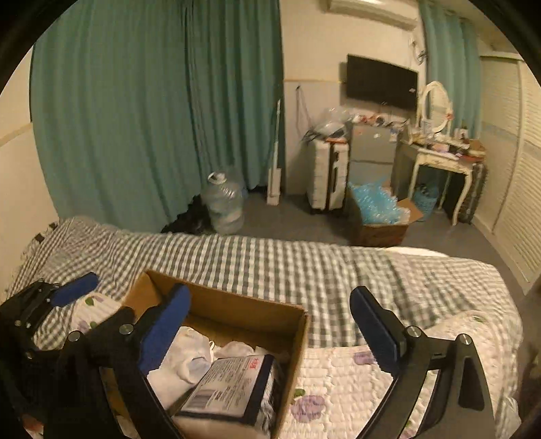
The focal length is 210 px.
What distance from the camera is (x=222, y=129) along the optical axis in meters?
1.845

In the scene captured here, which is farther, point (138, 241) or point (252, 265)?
point (138, 241)

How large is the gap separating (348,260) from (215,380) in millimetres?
317

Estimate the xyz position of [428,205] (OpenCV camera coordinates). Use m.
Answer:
(1.361, -0.133, 1.443)

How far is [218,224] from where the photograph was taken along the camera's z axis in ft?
5.045

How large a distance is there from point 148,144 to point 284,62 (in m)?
1.297

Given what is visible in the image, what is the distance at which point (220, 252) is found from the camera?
0.402 meters

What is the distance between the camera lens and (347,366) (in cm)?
21.9

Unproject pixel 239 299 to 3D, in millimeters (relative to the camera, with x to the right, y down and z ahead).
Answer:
(-34, 87, 215)

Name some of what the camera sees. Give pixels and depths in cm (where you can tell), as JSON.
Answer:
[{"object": "flat plastic-wrapped package", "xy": [234, 383], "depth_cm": 15.1}, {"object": "white floral quilt", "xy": [356, 390], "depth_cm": 18.6}, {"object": "dressing table", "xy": [441, 158], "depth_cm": 125.9}, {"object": "open cardboard box", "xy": [244, 305], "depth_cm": 22.2}, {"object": "water jug", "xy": [224, 202]}, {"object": "suitcase", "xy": [327, 176], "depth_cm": 153.1}]

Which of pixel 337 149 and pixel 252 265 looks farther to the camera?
pixel 337 149

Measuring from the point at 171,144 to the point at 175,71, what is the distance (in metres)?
0.679

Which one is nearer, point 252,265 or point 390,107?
point 252,265

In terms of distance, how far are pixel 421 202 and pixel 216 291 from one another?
72.49 inches

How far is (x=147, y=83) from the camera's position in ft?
3.462

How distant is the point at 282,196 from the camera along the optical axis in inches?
80.71

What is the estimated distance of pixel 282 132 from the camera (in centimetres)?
180.0

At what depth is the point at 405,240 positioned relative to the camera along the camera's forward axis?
1.363 m
